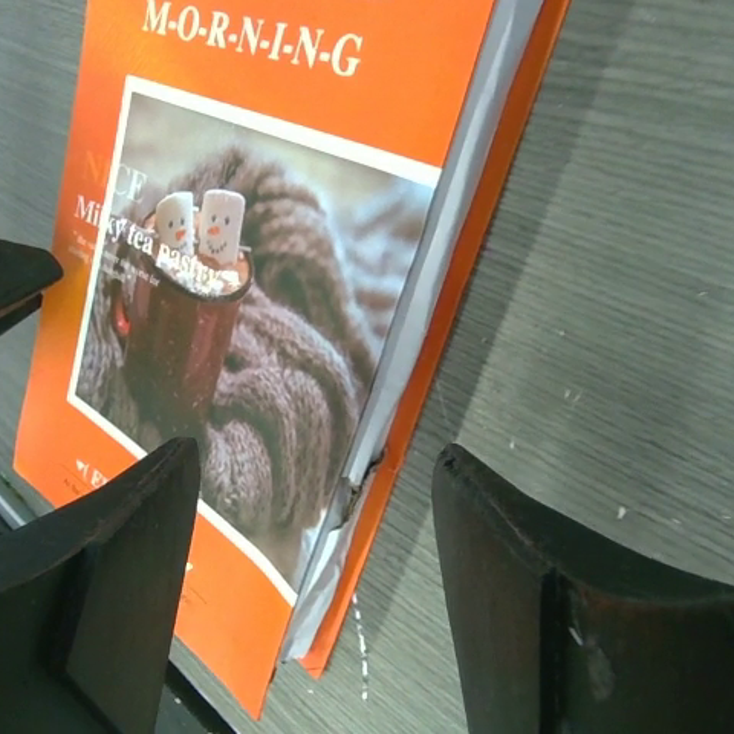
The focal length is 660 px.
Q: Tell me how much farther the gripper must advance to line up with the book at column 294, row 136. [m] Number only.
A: 0.098
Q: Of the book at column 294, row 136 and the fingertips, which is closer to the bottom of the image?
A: the fingertips
